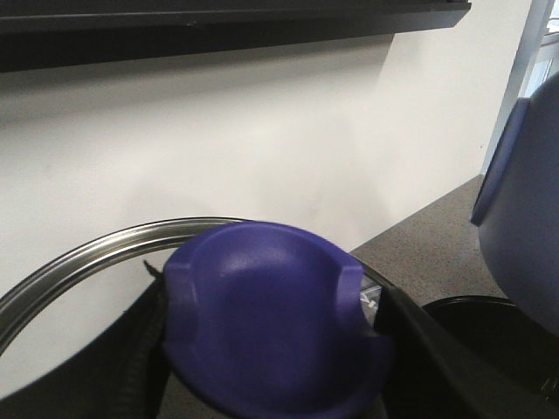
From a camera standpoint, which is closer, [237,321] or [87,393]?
[87,393]

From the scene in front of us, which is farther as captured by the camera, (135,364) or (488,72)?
(488,72)

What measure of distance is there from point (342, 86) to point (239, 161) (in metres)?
0.142

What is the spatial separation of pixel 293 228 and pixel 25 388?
85mm

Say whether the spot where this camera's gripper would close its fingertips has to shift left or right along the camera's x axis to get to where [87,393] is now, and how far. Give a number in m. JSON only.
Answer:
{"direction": "left", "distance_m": 0.027}

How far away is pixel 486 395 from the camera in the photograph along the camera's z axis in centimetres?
6.5

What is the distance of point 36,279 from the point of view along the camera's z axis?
16.1cm

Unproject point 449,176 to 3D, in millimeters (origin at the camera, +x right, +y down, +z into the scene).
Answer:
(291, -27, 745)

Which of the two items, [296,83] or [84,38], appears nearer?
[84,38]

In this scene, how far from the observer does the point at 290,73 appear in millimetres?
381

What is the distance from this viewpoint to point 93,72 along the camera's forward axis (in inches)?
10.27

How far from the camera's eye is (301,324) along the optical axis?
0.360ft

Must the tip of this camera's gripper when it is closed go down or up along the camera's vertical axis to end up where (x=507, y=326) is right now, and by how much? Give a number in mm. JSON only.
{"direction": "down", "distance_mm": 86}

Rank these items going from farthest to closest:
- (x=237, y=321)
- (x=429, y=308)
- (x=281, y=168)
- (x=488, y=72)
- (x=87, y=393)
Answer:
1. (x=488, y=72)
2. (x=281, y=168)
3. (x=429, y=308)
4. (x=237, y=321)
5. (x=87, y=393)

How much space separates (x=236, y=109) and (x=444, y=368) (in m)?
0.304

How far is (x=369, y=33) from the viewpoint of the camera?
13.32 inches

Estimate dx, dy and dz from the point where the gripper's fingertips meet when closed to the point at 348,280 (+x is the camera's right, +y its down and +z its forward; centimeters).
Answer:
(2.0, -0.8, 0.5)

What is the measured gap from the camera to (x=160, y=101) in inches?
11.84

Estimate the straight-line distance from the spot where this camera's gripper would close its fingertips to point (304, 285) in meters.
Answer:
0.011

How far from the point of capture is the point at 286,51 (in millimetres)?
366

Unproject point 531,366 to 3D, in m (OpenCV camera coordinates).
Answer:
(0.209, 0.145, 0.362)

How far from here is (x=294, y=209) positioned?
462 millimetres

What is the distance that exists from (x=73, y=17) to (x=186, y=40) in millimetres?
59

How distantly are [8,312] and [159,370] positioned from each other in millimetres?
104

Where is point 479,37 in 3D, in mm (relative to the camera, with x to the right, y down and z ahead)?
(280, -217, 612)

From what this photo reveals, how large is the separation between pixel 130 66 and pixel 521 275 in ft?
0.821

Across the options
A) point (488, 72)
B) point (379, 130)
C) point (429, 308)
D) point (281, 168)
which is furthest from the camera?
point (488, 72)
